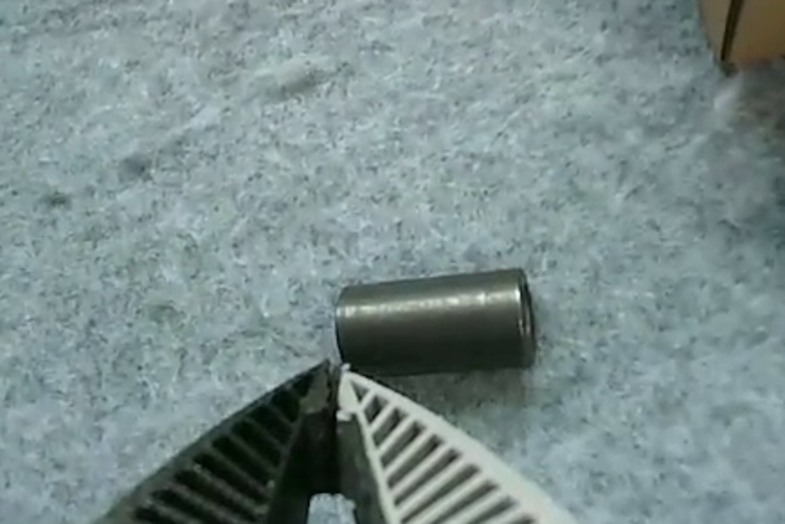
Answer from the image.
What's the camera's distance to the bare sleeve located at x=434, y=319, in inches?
5.6 inches
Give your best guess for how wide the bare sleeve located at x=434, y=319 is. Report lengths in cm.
1.7 centimeters
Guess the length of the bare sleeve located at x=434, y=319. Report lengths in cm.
3.5 centimeters
